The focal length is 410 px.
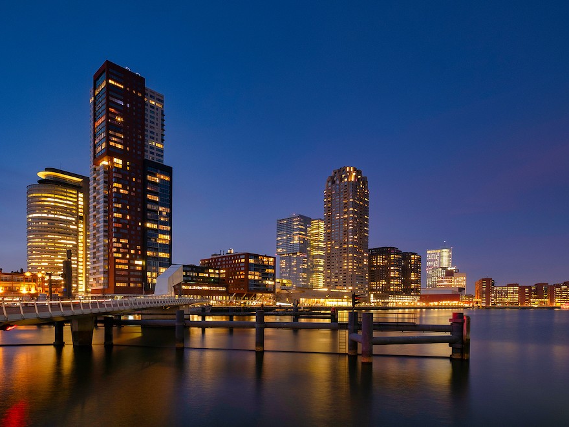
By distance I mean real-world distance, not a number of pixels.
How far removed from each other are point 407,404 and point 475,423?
3.97 m

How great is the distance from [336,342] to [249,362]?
22830mm

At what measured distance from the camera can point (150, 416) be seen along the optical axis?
73.0 feet

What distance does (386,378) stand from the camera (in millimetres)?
32745

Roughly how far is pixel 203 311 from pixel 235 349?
1199 inches

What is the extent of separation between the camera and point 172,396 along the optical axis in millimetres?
26829

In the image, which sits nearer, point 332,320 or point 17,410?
point 17,410

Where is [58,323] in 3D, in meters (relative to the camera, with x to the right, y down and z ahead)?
(-27.91, 13.70, 48.21)

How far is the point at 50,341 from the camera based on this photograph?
53.3 metres

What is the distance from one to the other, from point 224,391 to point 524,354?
4436 centimetres

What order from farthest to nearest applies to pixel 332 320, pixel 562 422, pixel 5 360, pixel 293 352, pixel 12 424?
pixel 332 320 > pixel 293 352 > pixel 5 360 > pixel 562 422 > pixel 12 424

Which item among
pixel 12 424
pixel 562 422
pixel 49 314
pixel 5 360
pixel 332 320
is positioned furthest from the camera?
pixel 332 320

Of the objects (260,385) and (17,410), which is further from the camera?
(260,385)

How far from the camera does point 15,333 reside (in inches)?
2736

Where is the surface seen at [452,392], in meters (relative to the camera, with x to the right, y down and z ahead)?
(11.97, 12.89, 29.94)

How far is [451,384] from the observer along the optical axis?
106ft

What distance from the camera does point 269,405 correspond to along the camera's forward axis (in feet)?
82.3

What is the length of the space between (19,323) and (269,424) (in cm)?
1779

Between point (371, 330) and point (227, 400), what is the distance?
14094 mm

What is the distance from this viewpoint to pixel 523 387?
112 ft

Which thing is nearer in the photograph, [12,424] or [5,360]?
[12,424]

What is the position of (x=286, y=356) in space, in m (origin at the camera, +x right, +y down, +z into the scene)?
(0.10, 15.49, 43.86)

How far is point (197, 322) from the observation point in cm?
4279
